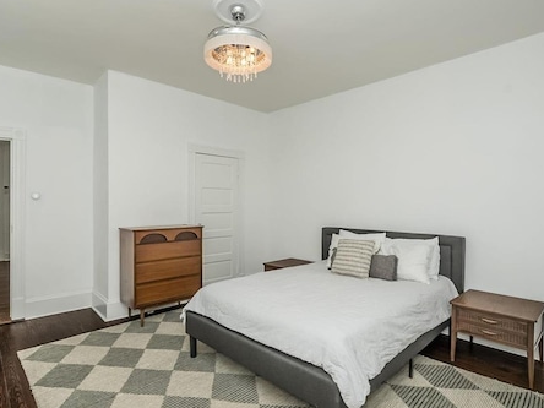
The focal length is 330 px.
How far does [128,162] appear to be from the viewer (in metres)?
3.73

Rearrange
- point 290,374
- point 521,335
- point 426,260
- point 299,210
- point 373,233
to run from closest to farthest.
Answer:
1. point 290,374
2. point 521,335
3. point 426,260
4. point 373,233
5. point 299,210

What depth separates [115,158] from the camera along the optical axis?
11.9 ft

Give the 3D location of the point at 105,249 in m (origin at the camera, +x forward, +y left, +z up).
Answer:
(3.65, 1.88, -0.52)

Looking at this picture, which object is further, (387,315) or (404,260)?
(404,260)

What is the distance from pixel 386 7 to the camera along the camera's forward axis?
8.07 ft

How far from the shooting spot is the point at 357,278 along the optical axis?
123 inches

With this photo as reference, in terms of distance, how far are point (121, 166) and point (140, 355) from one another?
2.05 meters

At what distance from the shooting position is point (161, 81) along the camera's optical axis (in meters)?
3.92

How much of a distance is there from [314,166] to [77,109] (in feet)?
10.1

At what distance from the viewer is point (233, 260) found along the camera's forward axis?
16.0ft

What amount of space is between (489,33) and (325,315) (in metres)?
2.67

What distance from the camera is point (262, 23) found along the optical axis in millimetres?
2612

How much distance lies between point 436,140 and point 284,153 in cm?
218

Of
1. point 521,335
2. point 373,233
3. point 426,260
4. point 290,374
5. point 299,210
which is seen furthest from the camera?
point 299,210

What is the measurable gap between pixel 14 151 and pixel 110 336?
90.5 inches

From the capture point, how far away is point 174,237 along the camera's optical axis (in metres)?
3.67

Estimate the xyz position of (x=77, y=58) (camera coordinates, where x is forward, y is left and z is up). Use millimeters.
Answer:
(3241, 1942, 1449)

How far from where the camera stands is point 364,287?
9.15 ft

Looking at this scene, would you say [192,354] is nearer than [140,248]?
Yes

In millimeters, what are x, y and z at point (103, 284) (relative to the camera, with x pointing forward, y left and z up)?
(3732, 1963, -942)

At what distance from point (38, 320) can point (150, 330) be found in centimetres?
136

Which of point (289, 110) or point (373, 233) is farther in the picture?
point (289, 110)
